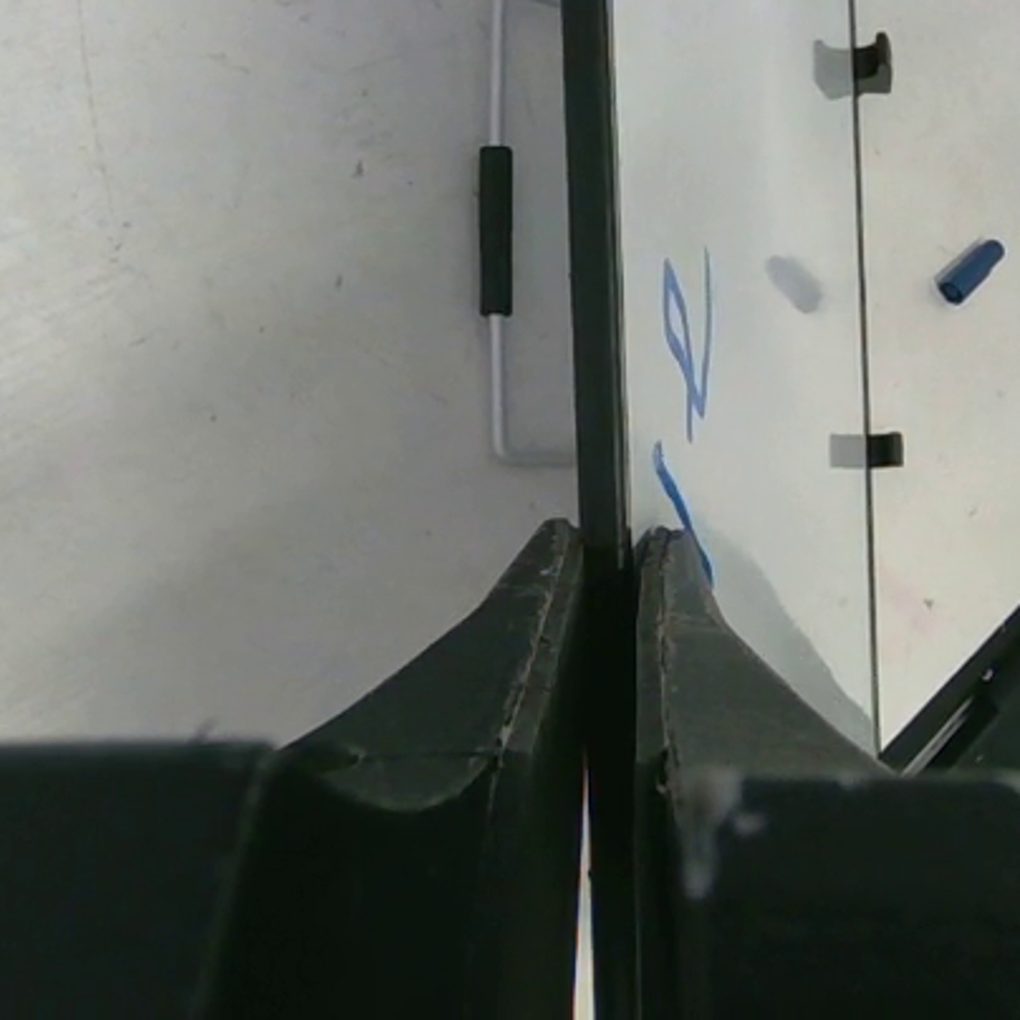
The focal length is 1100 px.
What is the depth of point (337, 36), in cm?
31.3
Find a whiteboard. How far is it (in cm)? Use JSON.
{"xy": [687, 223], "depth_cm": 17.2}
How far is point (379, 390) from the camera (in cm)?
31.8
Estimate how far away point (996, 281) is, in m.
0.507
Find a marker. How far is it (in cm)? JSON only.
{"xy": [970, 268], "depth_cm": 48.9}
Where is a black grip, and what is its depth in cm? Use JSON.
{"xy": [493, 160], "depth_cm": 34.1}
